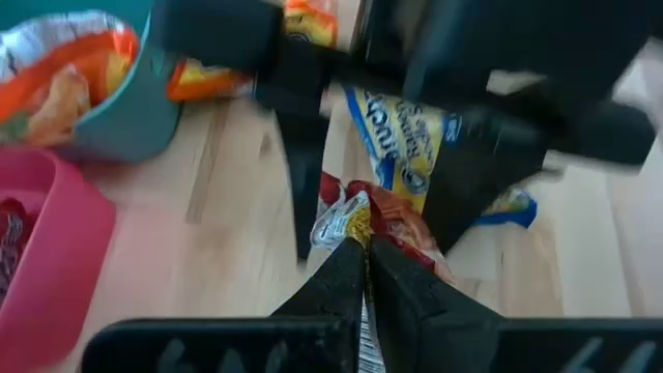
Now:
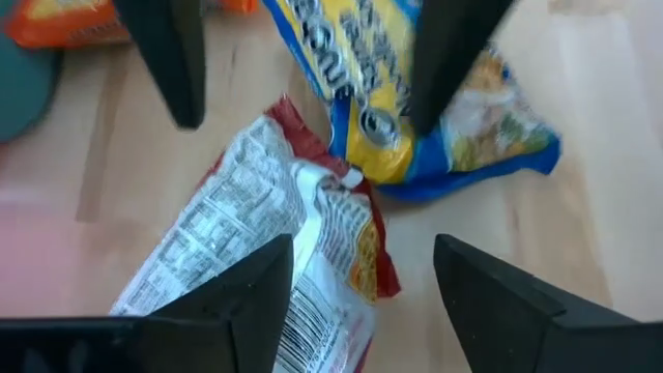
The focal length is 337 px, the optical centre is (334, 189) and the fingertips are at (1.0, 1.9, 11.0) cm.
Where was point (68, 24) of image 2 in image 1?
[205, 87]
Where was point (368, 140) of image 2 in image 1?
[406, 188]
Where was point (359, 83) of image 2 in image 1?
[404, 151]
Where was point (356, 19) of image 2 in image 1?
[406, 109]
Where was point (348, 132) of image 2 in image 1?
[393, 180]
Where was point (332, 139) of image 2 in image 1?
[380, 183]
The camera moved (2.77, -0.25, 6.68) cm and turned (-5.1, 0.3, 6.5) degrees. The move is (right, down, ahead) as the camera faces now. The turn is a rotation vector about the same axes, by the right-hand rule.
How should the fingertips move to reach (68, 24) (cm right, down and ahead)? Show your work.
Same point in image 1: (205, 87)
Lens distortion: small
Corrected for the turn = (205, 87) rotated by (5.1, -0.3, -6.5) degrees = (186, 69)
Disparity in x = 186 - 68 = 118 px
Pixels from centre = 186 - 334 = -148 px
Depth = (focal length × move right - pixels from centre × move ahead) / disparity = (337 × 2.77 - (-148) × 6.68) / 118 = (933.49 - (-988.64)) / 118 = 1922.13 / 118 = 16.3 cm
Right of the camera ≈ -13.0 cm
Down from the camera ≈ -8.1 cm
Offset = (right, down, depth) - fingertips = (-13.0, -8.1, 16.3) - (1.0, 1.9, 11.0) = (-14.0, -10.0, 5.3) cm
If I closed now, would that point be between the fingertips? no
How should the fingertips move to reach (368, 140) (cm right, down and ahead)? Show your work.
Same point in image 1: (406, 188)
Lens distortion: small
Corrected for the turn = (406, 188) rotated by (5.1, -0.3, -6.5) degrees = (402, 150)
Disparity in x = 402 - 368 = 34 px
Pixels from centre = 402 - 334 = 68 px
Depth = (focal length × move right - pixels from centre × move ahead) / disparity = (337 × 2.77 - 68 × 6.68) / 34 = (933.49 - 454.24) / 34 = 479.25 / 34 = 14.1 cm
Right of the camera = (x - centre x) × depth / focal length = (368 - 334) × 14.1 / 337 = 1.4 cm
Down from the camera = (y - centre y) × depth / focal length = (140 - 189) × 14.1 / 337 = -2.1 cm
Offset = (right, down, depth) - fingertips = (1.4, -2.1, 14.1) - (1.0, 1.9, 11.0) = (0.4, -4.0, 3.1) cm
If I closed now, would that point be between the fingertips? no
